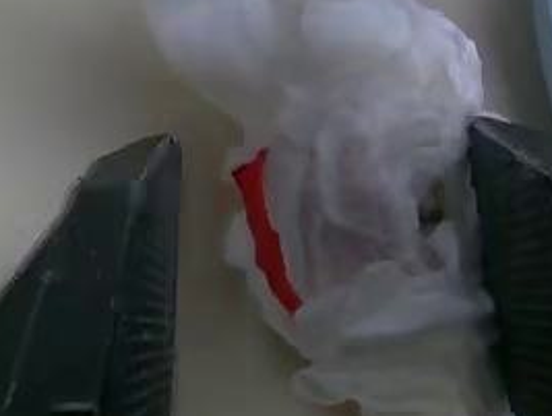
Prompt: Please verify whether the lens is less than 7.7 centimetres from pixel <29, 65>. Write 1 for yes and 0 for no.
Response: 0

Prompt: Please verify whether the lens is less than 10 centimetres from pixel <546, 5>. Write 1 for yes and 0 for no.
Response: 0

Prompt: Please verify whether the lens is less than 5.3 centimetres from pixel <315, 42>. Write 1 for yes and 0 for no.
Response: 0

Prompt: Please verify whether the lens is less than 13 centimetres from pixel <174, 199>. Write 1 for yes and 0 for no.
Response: 1

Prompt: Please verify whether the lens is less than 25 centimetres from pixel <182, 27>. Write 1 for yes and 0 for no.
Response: 1

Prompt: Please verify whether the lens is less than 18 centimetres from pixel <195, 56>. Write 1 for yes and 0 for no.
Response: 1

